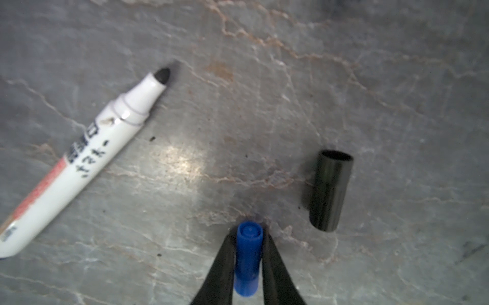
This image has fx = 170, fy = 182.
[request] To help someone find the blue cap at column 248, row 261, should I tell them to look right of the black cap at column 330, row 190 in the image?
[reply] no
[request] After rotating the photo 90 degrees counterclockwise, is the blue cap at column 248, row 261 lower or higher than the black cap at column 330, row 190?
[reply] lower
